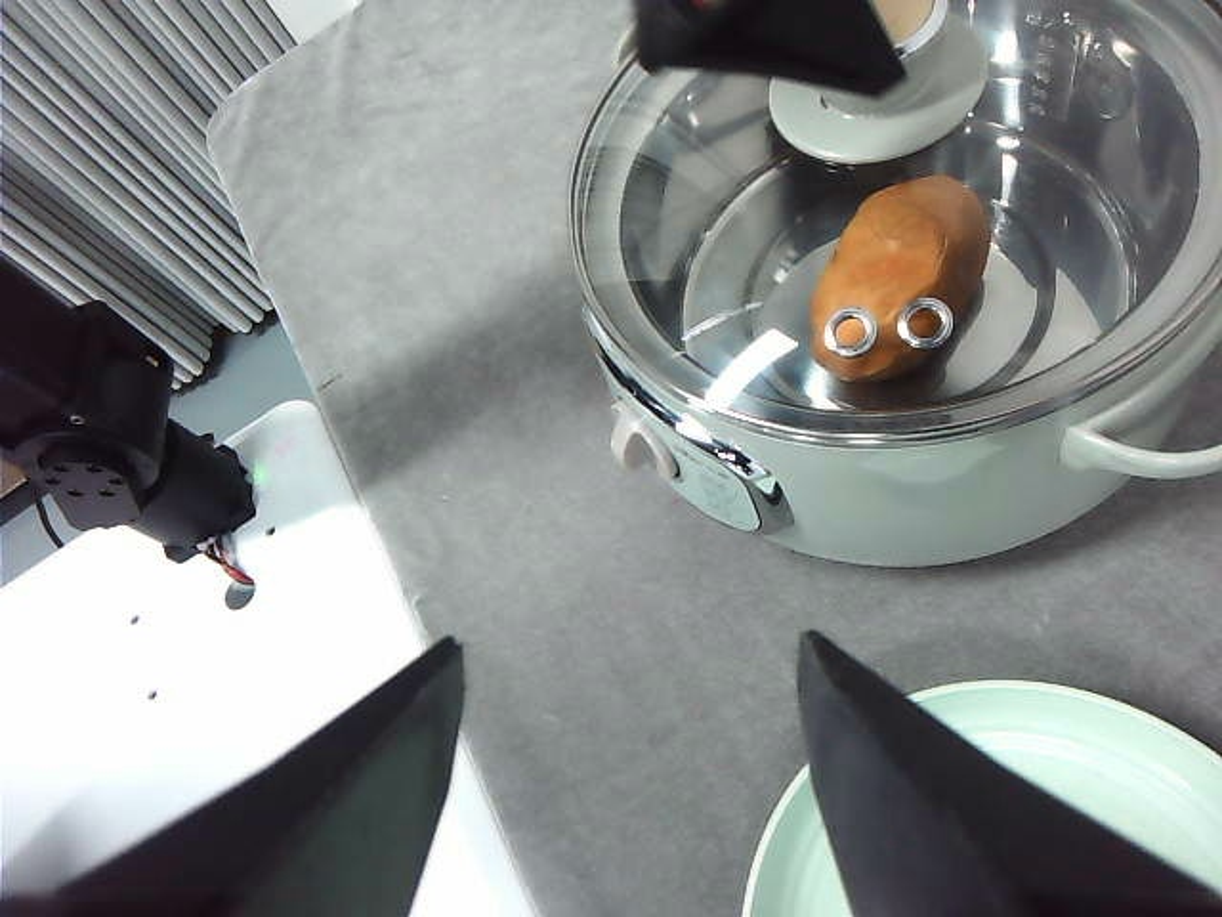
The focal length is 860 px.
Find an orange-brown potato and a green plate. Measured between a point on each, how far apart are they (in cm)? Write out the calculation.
Orange-brown potato: at (913, 243), depth ≈ 33.3 cm
Green plate: at (1142, 778), depth ≈ 31.7 cm
Offset in the image plane ≈ 21.4 cm
Depth offset = 33.3 - 31.7 = 1.6 cm
Total distance = sqrt(offset in the image plane^2 + depth offset^2) = sqrt(21.4^2 + 1.6^2) = 21.5 cm
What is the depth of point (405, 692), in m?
0.105
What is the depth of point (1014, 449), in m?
0.272
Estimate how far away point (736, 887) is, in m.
0.350
